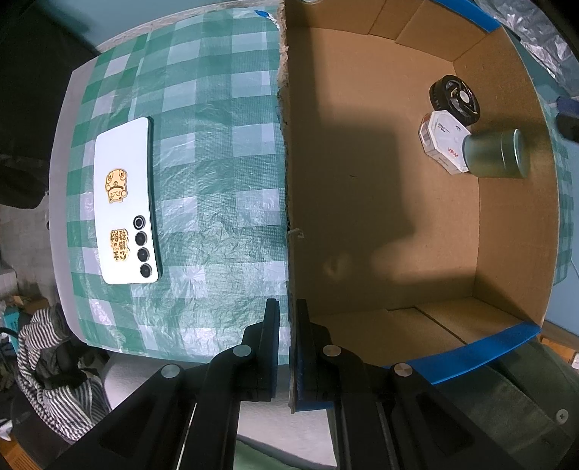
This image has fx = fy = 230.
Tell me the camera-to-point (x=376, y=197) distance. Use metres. 0.193
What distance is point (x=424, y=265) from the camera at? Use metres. 0.201
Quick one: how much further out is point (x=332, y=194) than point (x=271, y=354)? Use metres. 0.112
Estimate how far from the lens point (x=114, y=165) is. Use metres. 0.175
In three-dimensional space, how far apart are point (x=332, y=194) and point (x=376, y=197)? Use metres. 0.041
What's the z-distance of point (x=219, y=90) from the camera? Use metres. 0.180
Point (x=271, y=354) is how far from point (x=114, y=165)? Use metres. 0.224
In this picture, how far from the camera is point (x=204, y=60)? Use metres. 0.176
